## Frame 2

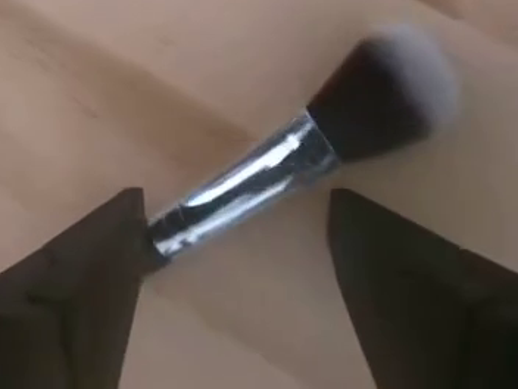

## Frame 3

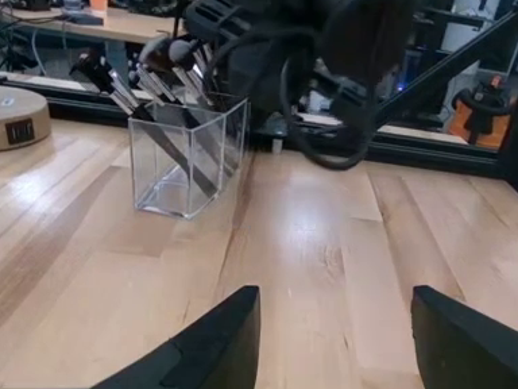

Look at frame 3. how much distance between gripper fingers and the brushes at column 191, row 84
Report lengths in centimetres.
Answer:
32.7 cm
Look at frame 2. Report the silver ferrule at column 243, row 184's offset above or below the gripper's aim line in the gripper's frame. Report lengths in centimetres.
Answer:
up by 0.9 cm
